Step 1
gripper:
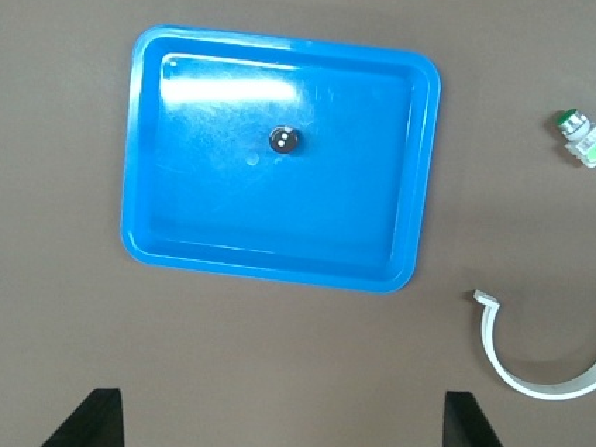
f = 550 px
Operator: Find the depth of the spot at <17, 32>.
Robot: The camera is 24.4 in from the spot at <17, 32>.
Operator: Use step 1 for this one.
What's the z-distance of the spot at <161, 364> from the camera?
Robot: Around 26.4 in.
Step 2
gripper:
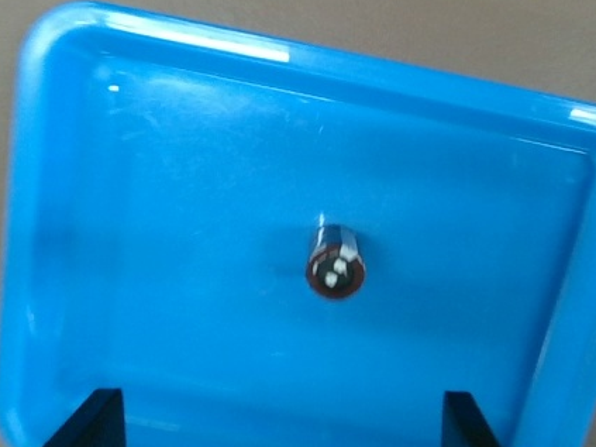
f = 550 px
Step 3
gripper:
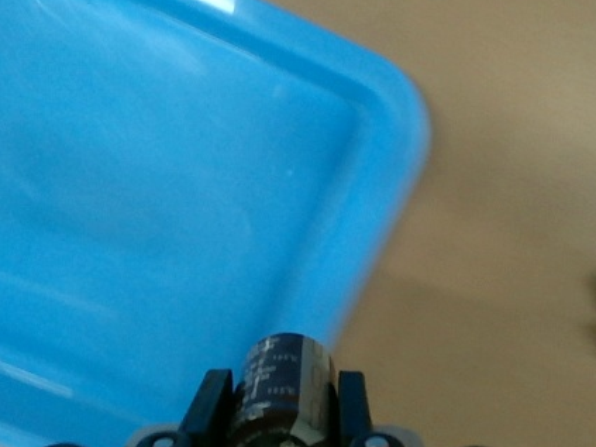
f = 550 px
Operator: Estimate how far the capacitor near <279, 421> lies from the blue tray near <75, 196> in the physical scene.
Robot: Somewhere around 7.8 in.
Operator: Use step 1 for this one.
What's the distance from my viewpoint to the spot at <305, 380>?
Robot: Its depth is about 26.1 in.
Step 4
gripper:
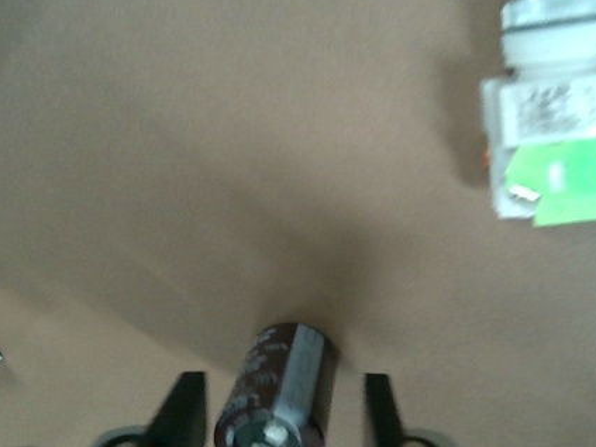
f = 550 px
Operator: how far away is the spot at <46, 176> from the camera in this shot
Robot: I'd estimate 6.9 in.
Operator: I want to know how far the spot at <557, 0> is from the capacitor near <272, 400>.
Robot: Just about 4.5 in.
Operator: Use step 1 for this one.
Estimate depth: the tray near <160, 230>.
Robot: Roughly 25.4 in.
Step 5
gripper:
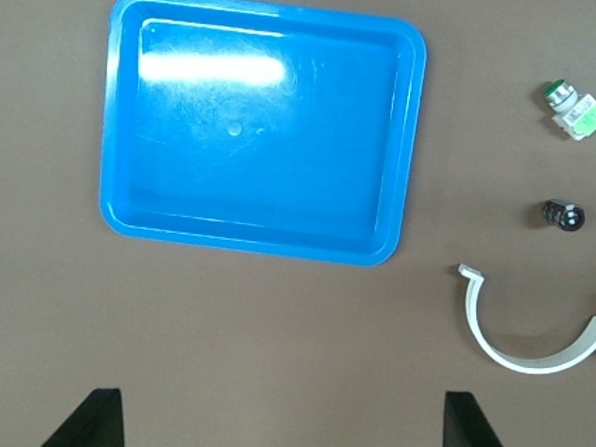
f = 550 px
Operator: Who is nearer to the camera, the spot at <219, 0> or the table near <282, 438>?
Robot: Should be the spot at <219, 0>.
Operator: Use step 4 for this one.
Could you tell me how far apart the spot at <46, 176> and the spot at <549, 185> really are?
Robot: Looks like 5.8 in.
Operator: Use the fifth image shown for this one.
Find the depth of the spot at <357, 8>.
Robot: Roughly 22.8 in.
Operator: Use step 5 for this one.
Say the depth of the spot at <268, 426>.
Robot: It's roughly 26.6 in from the lens.
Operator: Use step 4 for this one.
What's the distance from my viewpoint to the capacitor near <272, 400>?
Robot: 5.5 in, roughly.
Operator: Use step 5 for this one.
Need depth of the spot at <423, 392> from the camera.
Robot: Looks like 25.8 in.
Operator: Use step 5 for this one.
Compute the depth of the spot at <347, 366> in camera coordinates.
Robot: Approximately 25.8 in.
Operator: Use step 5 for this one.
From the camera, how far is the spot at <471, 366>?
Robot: Estimated at 25.5 in.
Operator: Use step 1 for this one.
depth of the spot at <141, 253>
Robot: Close to 24.5 in.
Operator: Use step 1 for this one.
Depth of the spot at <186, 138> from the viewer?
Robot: The depth is 24.6 in.
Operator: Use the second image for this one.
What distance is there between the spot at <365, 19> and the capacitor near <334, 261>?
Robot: ~5.0 in
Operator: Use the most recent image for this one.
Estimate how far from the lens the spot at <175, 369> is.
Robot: About 26.3 in.
